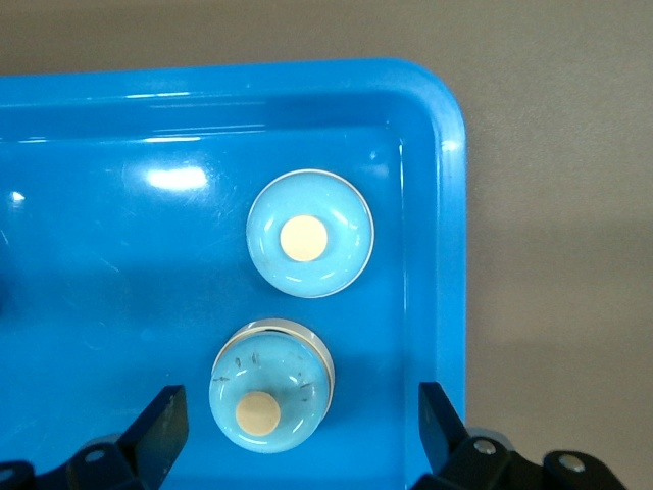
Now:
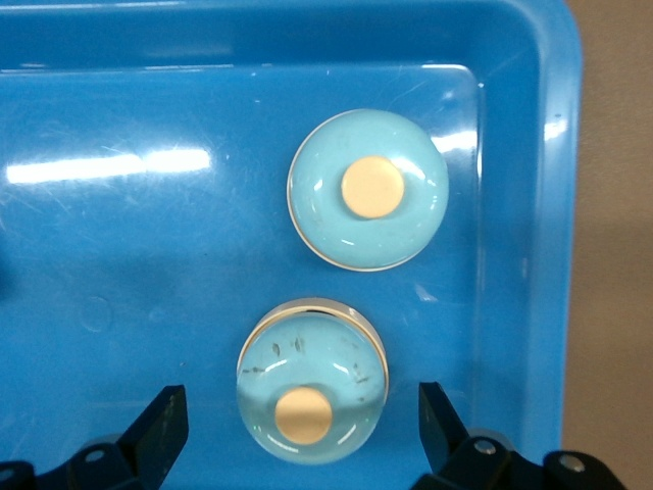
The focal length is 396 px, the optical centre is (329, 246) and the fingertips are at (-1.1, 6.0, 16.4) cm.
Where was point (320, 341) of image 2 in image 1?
[272, 355]
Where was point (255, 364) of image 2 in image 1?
[222, 374]
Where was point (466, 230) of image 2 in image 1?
[395, 256]
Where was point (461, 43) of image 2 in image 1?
[385, 115]
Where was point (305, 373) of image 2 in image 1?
[259, 381]
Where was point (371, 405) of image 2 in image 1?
[314, 403]
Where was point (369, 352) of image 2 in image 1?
[312, 362]
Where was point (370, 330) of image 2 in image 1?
[318, 343]
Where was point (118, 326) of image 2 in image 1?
[115, 345]
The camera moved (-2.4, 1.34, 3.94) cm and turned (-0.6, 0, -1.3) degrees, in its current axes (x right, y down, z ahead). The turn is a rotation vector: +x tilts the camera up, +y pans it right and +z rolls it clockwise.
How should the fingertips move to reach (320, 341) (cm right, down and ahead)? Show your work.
In image 1: (272, 355)
Lens distortion: small
Without the rotation = (272, 355) rotated by (0.6, 0, 1.3) degrees = (270, 349)
Shift in x = 270 - 320 = -50 px
Pixels from centre = 270 - 329 = -59 px
Depth = (focal length * move right - pixels from centre * move ahead) / shift = (396 * (-2.4) - (-59) * 3.94) / (-50) = (-950.4 - (-232.46)) / (-50) = -717.94 / (-50) = 14.4 cm
Right of the camera = (x - centre x) * depth / focal length = (320 - 329) * 14.4 / 396 = -0.3 cm
Down from the camera = (y - centre y) * depth / focal length = (341 - 246) * 14.4 / 396 = 3.5 cm
Offset = (right, down, depth) - fingertips = (-0.3, 3.5, 14.4) - (-1.1, 6.0, 16.4) = (0.8, -2.5, -2.0) cm
Between the fingers? no
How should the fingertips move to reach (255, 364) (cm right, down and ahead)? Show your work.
In image 1: (222, 374)
Lens distortion: small
Without the rotation = (222, 374) rotated by (0.6, 0, 1.3) degrees = (220, 367)
Shift in x = 220 - 255 = -35 px
Pixels from centre = 220 - 329 = -109 px
Depth = (focal length * move right - pixels from centre * move ahead) / shift = (396 * (-2.4) - (-109) * 3.94) / (-35) = (-950.4 - (-429.46)) / (-35) = -520.94 / (-35) = 14.9 cm
Right of the camera = (x - centre x) * depth / focal length = (255 - 329) * 14.9 / 396 = -2.8 cm
Down from the camera = (y - centre y) * depth / focal length = (364 - 246) * 14.9 / 396 = 4.4 cm
Offset = (right, down, depth) - fingertips = (-2.8, 4.4, 14.9) - (-1.1, 6.0, 16.4) = (-1.7, -1.6, -1.5) cm
Between the fingers? maybe
